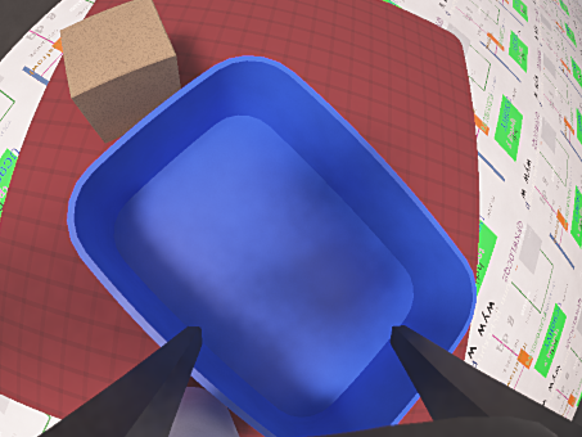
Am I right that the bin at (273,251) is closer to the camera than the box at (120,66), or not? No
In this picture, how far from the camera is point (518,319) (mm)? About 264 millimeters.
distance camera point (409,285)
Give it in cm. It's roughly 23.4 centimeters from the lens.
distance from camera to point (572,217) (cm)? It's about 32.0 centimeters away.
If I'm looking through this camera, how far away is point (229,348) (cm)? 19.5 centimeters, roughly.
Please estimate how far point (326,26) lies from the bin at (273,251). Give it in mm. Roughly 219 millimeters.
